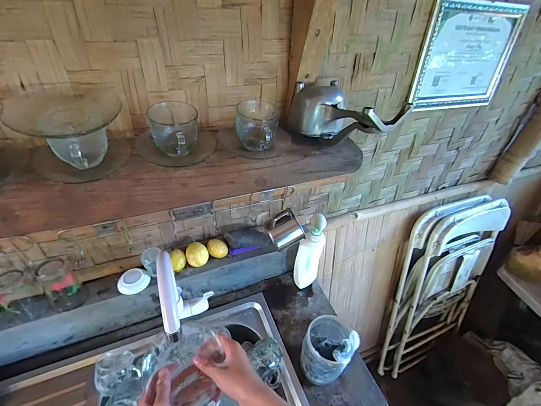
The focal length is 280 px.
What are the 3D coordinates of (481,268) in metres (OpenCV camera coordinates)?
(0.978, 0.305, 1.285)

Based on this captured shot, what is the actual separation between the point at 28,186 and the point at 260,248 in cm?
49.6

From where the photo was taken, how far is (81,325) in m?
0.646

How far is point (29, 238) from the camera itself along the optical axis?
36.1cm

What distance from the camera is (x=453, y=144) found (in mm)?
951

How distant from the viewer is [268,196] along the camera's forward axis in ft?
1.620

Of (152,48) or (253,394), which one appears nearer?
(253,394)

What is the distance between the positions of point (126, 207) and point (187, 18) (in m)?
0.332

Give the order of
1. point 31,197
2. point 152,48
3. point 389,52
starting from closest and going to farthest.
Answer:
point 31,197 → point 152,48 → point 389,52

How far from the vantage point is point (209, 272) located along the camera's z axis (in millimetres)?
717

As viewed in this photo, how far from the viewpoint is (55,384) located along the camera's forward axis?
2.123 ft

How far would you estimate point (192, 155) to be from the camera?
0.506 meters

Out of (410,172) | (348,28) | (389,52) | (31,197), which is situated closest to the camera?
(31,197)

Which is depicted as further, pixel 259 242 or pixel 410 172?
pixel 410 172

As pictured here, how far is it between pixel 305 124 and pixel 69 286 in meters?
0.595

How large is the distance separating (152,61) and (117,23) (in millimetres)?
67

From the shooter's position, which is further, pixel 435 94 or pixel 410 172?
pixel 410 172

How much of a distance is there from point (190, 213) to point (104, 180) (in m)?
0.146

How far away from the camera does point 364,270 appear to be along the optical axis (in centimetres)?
109.5

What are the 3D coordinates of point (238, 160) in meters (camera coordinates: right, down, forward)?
(-0.061, -0.080, 0.518)

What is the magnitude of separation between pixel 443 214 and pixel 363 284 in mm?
404

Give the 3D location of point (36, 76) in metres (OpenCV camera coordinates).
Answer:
(-0.362, -0.196, 0.428)

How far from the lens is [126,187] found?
0.434 meters
